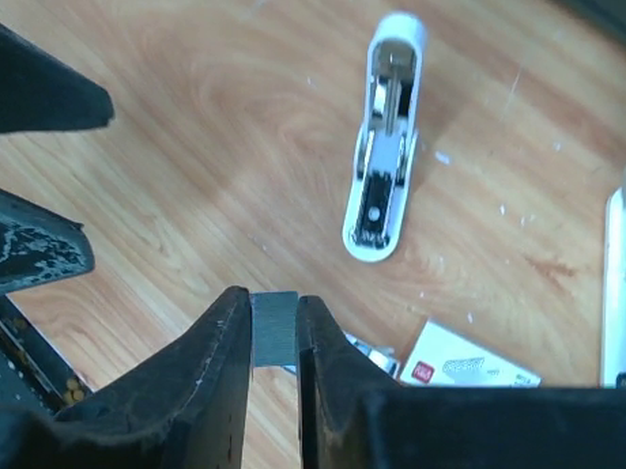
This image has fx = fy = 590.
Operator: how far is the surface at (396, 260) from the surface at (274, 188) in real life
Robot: 2.9 in
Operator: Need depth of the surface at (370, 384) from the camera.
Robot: 3.4 in
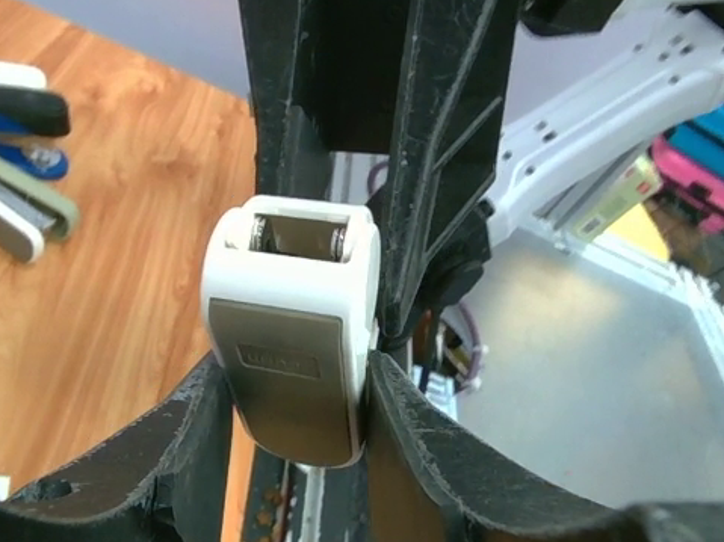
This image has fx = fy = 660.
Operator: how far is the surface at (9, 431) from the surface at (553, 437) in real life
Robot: 16.9 in
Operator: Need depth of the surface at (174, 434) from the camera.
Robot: 3.6 in
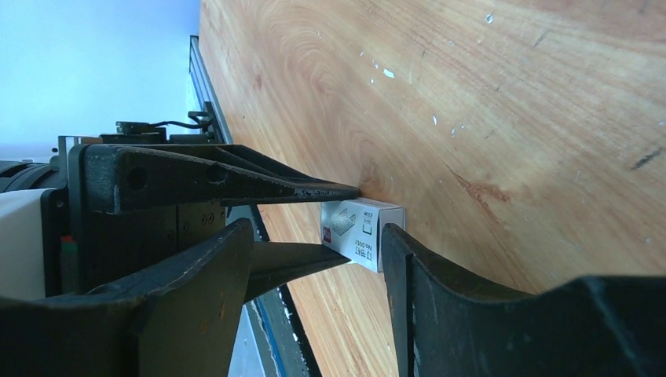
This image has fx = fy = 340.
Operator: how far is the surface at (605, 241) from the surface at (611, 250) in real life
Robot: 0.1 in
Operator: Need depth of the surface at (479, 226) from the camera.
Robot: 4.9 in
